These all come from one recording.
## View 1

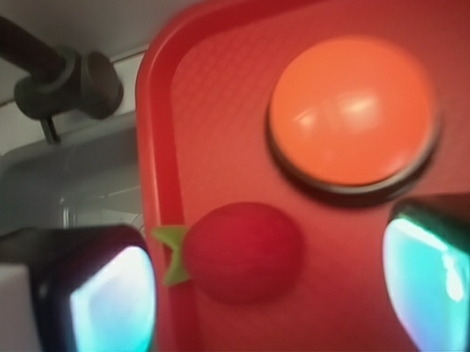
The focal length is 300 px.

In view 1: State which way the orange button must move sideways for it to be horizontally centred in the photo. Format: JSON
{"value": "left"}

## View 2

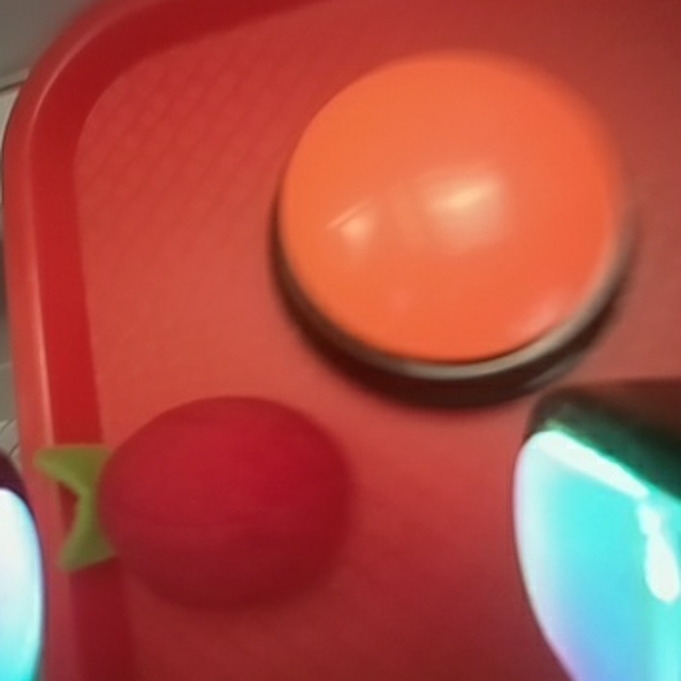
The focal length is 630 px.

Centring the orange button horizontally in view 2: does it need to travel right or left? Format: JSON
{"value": "left"}

